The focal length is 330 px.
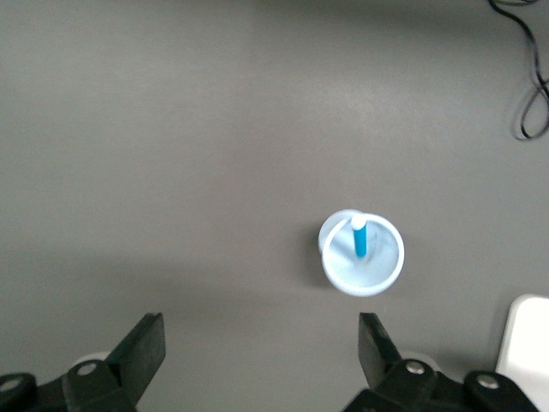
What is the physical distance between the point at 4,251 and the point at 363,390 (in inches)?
22.07

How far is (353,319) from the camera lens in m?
0.472

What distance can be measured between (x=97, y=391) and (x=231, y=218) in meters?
0.371

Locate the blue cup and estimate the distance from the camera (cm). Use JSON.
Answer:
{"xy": [377, 266], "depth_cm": 40.5}

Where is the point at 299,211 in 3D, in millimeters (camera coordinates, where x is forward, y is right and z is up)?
(460, 32, -6)

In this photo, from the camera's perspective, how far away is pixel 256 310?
1.549 feet

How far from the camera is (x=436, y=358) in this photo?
0.476 meters

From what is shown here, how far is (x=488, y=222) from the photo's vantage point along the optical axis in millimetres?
459

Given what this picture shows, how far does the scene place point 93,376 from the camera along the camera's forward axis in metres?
0.102

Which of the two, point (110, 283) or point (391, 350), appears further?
point (110, 283)

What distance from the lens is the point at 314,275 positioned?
467 mm

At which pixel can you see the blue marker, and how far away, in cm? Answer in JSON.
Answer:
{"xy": [360, 239], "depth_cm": 37.6}

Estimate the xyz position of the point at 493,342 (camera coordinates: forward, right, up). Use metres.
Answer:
(0.474, 0.313, -0.196)

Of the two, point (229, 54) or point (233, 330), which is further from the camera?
point (233, 330)

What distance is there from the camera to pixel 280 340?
476mm

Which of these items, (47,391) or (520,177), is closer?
(47,391)

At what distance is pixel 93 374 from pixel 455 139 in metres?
0.481

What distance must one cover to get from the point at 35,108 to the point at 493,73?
2.048ft

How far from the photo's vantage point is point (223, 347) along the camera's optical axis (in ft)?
1.566
